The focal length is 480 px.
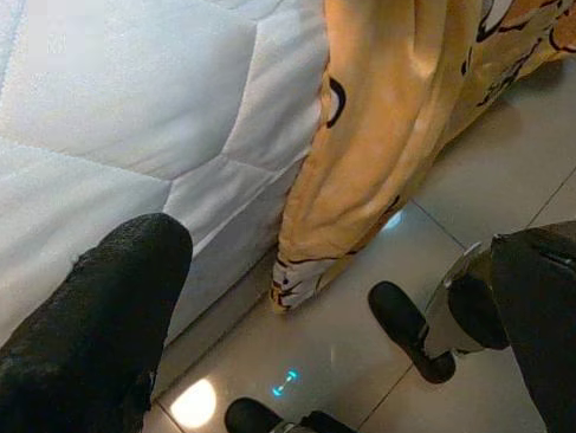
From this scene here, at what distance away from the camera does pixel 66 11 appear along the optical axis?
9.64 inches

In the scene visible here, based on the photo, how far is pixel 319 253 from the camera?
0.448 m

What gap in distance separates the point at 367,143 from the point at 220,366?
0.512 m

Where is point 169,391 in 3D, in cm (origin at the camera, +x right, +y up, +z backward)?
(-17.7, -26.1, -73.4)

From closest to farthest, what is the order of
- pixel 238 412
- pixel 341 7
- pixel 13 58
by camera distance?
1. pixel 13 58
2. pixel 341 7
3. pixel 238 412

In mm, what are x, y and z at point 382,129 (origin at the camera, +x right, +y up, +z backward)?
(69, 63, -349)

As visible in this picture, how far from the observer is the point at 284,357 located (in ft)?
2.504

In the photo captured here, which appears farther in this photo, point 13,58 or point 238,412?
point 238,412

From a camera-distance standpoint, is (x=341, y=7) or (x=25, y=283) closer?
(x=25, y=283)

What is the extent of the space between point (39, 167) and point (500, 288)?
8.44 inches

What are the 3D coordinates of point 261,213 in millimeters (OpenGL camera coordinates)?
(-20, 2, -365)

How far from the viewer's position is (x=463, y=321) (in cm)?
49.8

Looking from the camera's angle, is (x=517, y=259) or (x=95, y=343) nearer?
(x=95, y=343)

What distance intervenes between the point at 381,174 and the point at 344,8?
134mm

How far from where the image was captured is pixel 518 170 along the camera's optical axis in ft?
2.956

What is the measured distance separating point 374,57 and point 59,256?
22.0 cm

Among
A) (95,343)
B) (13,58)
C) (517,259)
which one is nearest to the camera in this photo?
(95,343)

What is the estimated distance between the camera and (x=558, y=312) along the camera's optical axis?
7.9 centimetres

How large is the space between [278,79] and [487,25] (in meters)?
0.221

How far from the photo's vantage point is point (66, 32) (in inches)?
9.56

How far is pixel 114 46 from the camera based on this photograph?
247 millimetres

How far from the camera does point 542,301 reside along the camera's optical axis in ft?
0.272

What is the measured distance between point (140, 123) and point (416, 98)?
0.632ft
